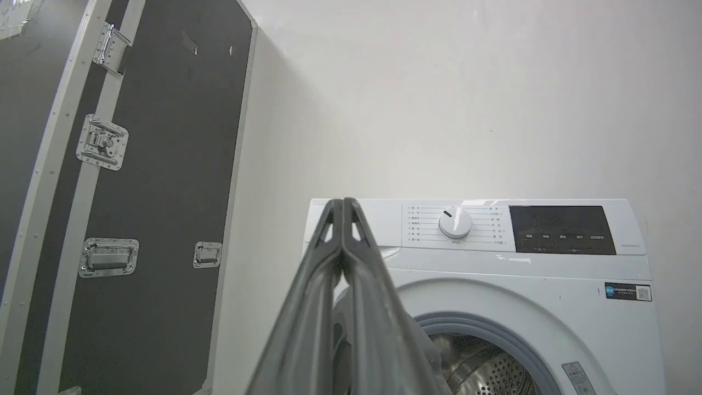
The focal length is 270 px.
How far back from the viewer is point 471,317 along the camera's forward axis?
1.442ft

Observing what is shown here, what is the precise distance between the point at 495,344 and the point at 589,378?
0.492 ft

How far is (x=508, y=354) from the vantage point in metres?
0.447

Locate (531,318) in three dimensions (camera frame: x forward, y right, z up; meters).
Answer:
(0.428, 0.304, -0.209)

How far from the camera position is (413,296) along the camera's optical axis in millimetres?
456

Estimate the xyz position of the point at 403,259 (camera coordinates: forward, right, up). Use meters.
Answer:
(0.435, 0.093, -0.111)

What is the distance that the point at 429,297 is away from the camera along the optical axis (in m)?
0.450

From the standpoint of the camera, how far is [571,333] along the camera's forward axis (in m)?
0.401

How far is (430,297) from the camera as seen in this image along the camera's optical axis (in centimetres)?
44.9

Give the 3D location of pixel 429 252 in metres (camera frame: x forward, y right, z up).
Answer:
(0.430, 0.132, -0.098)

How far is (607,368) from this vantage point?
383mm

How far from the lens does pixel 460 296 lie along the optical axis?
43.8 centimetres

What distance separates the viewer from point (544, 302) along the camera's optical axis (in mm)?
401
